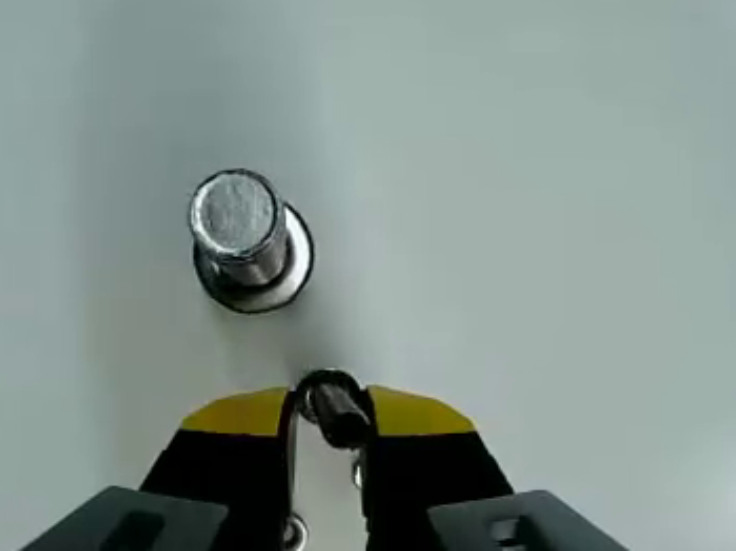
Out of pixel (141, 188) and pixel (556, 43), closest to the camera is pixel (141, 188).
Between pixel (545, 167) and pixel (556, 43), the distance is 7cm.
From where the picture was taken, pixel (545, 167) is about 17cm away.
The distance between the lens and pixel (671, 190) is 19cm.
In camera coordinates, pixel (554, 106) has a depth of 18cm.
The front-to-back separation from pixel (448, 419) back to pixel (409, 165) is 6cm.
